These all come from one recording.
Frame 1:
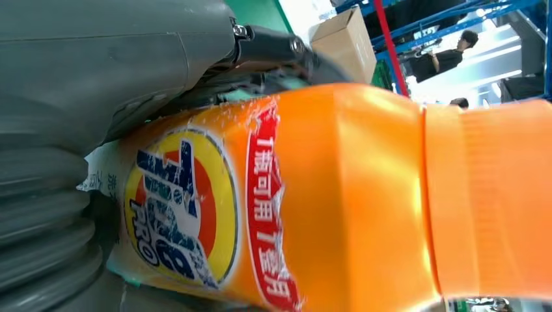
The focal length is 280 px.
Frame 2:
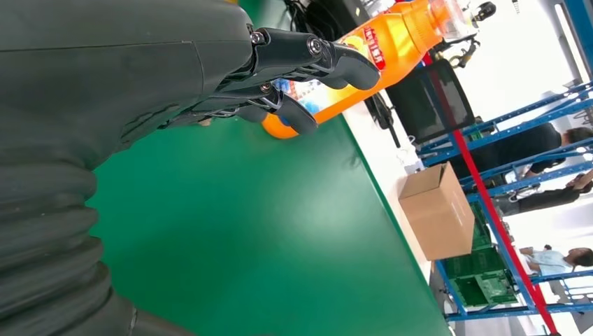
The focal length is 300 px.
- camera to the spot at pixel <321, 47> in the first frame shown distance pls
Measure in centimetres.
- approximately 85 centimetres
